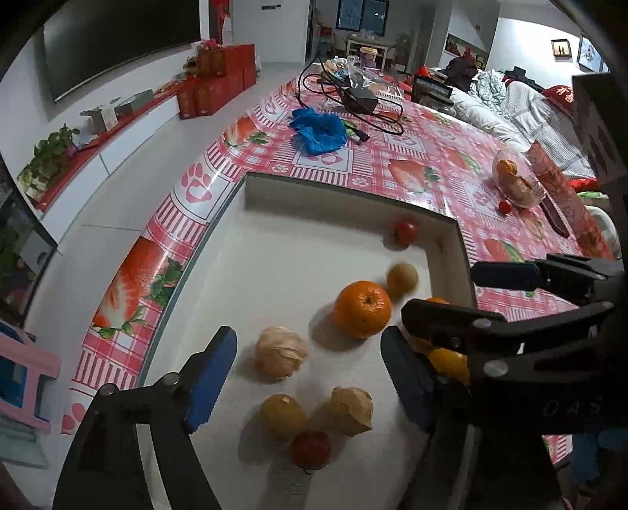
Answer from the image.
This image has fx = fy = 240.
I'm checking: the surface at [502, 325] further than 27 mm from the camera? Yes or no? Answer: yes
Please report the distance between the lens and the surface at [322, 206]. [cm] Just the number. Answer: 21.8
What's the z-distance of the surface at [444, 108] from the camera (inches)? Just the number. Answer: 26.6
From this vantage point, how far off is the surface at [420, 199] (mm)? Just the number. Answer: 263
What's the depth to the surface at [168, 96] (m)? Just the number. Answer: 1.334
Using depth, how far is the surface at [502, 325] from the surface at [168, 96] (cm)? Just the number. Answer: 223.7
